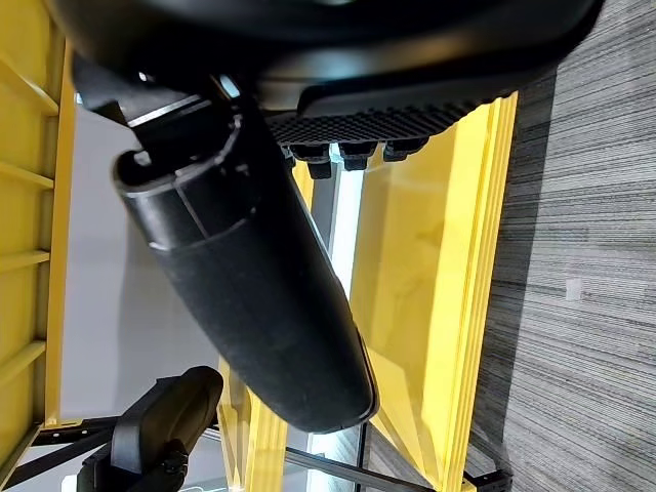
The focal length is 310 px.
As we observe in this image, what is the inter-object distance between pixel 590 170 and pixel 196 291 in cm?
74.0

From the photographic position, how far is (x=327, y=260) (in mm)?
80

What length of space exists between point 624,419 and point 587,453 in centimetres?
9.6

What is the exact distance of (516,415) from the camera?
0.661 m

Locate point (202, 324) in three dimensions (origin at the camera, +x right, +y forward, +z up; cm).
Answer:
(-2.9, 7.2, -1.6)

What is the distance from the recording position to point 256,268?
0.211 feet

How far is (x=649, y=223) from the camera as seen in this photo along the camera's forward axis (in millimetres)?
491

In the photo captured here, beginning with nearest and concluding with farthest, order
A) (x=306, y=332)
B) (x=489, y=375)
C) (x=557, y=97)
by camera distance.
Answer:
(x=306, y=332)
(x=557, y=97)
(x=489, y=375)

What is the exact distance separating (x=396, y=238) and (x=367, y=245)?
13.6 centimetres

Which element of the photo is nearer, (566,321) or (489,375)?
(566,321)

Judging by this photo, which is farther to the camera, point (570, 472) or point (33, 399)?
point (33, 399)

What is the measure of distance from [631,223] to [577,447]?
41.0 cm

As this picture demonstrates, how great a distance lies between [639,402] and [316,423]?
0.666 meters

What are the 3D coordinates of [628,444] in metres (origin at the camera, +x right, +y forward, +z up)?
(0.496, 0.490, -0.312)

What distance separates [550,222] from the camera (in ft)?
2.069

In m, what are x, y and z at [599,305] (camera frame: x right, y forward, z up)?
(0.487, 0.547, -0.093)

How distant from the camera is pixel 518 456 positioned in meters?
0.649

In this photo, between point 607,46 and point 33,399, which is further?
point 33,399

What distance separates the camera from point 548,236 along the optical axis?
0.632m

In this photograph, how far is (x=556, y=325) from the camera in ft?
2.000

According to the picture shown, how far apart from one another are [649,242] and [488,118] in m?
0.329

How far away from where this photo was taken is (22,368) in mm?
586

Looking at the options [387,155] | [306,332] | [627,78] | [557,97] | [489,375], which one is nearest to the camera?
[306,332]
